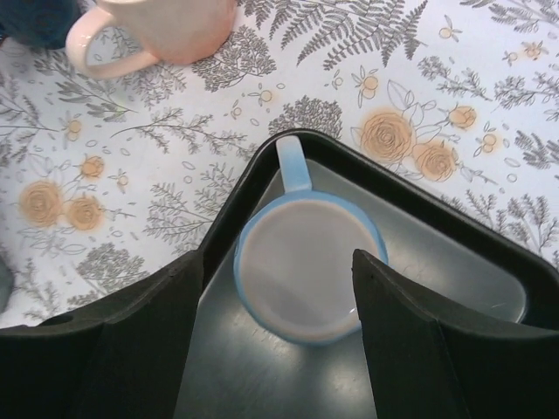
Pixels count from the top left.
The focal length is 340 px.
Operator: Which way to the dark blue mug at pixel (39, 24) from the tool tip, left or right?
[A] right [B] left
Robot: B
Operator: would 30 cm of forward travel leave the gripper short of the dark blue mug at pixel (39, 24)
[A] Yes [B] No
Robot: B
